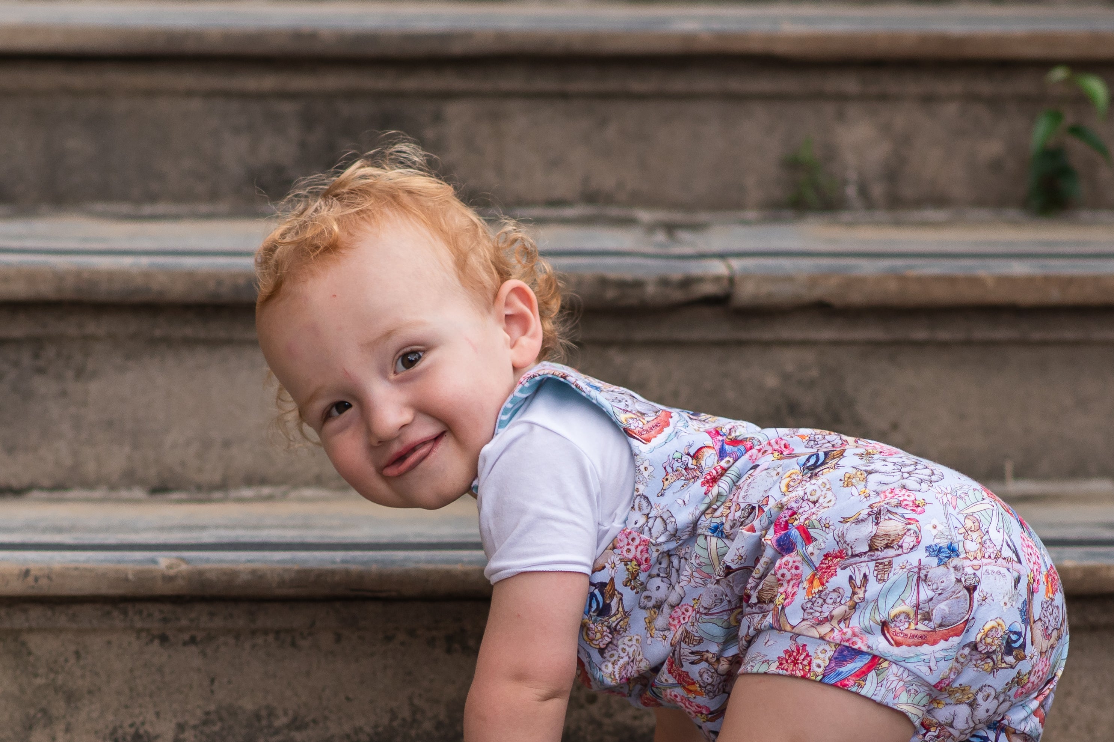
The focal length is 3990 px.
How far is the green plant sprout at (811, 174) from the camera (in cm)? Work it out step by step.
Edge pixels: (810, 138), (810, 211)
True size ~ 5.5 cm
Apparent size = 211 - 138 = 73 px
Distance = focal length * true size / apparent size = 3990 * 5.5 / 73 = 300.6 cm
